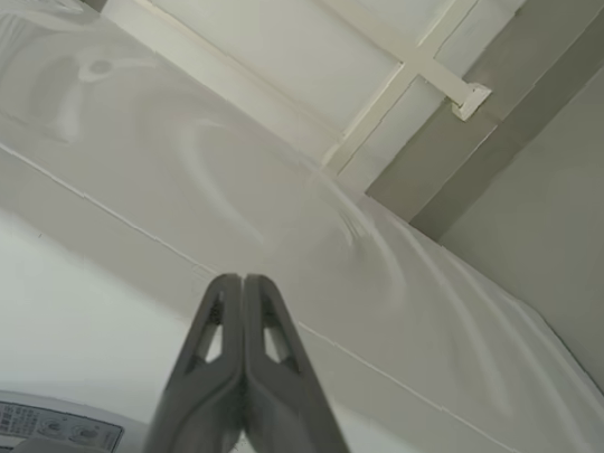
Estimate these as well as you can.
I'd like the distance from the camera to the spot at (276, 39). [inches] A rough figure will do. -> Estimated at 39 inches.
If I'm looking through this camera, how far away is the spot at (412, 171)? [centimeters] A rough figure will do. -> 115 centimeters or so.
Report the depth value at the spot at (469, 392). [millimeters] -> Somewhere near 390 millimeters.
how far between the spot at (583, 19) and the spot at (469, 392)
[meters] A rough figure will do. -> approx 0.94 meters
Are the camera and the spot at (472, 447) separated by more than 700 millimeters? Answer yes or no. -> No
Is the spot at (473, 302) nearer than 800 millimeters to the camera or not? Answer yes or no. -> Yes
